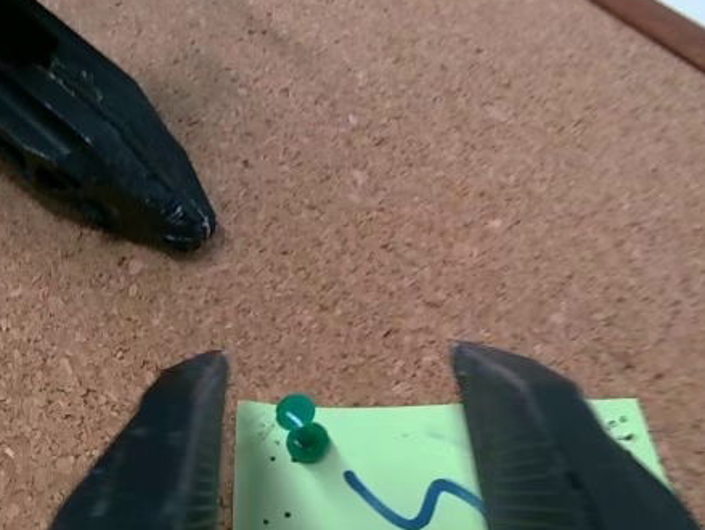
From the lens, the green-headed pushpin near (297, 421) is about 0.105 m away.
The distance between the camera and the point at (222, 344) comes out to 0.128 m.
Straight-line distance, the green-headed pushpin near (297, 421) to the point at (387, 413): 0.022 m.
